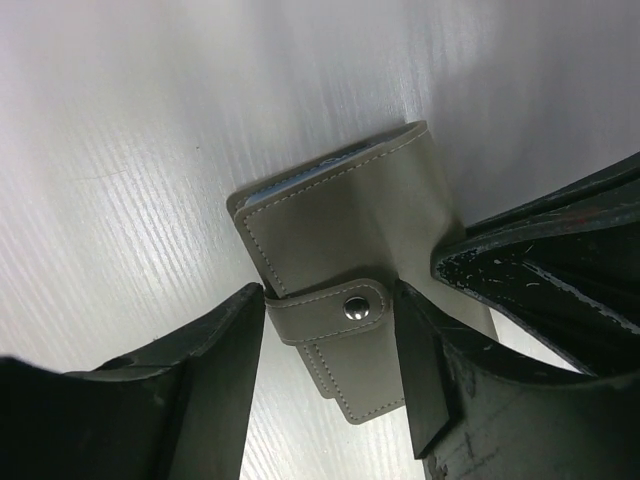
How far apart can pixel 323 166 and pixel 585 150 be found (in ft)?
0.334

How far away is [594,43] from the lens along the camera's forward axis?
5.37 inches

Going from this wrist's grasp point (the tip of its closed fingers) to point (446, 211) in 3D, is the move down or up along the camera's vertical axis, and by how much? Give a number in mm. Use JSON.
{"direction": "up", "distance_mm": 30}

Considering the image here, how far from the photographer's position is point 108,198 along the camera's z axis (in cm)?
15.2

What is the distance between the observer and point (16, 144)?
0.476 feet

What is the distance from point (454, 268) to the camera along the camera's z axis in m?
0.140

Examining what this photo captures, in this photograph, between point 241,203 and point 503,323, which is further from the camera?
point 503,323

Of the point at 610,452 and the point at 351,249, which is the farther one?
the point at 351,249

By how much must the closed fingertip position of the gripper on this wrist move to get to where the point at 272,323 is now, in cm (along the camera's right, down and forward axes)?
(-2.2, 1.5, 1.0)

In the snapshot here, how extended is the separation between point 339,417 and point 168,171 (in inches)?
5.47

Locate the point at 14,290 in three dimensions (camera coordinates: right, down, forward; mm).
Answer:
(-133, 21, 165)

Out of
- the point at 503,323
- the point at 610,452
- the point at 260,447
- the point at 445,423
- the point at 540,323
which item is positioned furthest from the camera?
the point at 260,447

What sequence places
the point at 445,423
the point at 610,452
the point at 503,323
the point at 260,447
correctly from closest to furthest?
the point at 610,452, the point at 445,423, the point at 503,323, the point at 260,447

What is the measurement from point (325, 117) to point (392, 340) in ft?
0.300

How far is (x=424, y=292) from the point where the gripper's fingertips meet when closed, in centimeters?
3.8

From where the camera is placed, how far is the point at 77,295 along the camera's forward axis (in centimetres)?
16.7

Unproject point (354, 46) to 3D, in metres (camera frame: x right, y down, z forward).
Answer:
(0.010, -0.068, 0.136)

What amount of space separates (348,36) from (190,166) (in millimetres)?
74

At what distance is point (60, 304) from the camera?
0.552 feet

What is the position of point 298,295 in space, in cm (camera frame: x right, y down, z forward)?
(-1.0, 2.1, 15.0)

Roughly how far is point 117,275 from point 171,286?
2.3cm

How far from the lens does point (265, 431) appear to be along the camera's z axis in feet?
0.638

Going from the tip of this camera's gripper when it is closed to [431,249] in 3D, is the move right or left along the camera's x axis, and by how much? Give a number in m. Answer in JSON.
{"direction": "right", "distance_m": 0.039}

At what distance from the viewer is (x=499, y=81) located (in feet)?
0.460

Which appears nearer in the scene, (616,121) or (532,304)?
(532,304)

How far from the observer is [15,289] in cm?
16.5

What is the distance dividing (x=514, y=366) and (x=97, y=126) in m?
0.154
